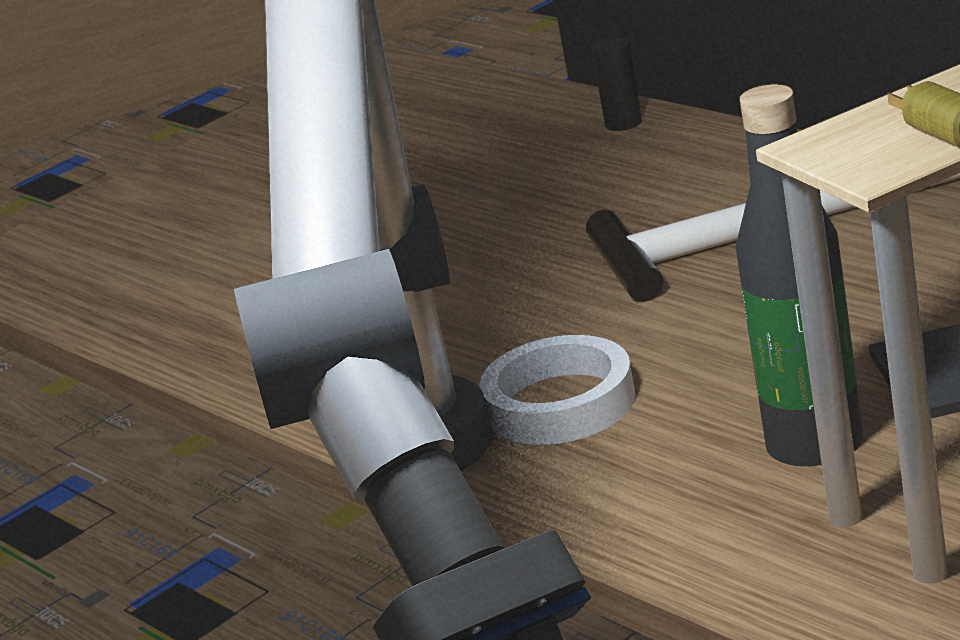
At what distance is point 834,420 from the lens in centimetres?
122.4

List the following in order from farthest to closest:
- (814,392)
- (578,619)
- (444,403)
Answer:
1. (578,619)
2. (444,403)
3. (814,392)

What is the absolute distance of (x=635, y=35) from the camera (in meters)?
2.214

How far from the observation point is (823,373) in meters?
1.210

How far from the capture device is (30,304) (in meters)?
1.743

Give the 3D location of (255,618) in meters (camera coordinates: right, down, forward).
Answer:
(-0.283, 0.376, 2.758)

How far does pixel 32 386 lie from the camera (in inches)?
135.92

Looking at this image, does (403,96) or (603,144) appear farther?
(403,96)

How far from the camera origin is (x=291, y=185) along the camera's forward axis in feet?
3.294

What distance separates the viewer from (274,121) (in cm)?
104.4

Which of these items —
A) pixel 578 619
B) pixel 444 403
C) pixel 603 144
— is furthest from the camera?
pixel 578 619

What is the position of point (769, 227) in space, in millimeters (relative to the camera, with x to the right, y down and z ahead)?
(166, -53, 1256)

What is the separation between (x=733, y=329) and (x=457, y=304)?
22.0 cm

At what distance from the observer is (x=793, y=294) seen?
1265 millimetres

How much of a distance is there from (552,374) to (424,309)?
0.150 meters

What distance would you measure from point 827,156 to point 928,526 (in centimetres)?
21.0

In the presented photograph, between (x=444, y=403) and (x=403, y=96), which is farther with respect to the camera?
(x=403, y=96)

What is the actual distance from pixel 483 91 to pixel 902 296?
0.897m

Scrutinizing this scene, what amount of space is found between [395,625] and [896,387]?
0.361 m

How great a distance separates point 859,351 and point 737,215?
0.196 metres

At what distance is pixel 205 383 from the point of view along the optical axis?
156.5 centimetres

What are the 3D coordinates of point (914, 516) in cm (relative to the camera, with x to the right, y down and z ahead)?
(23.4, 10.6, 117.7)
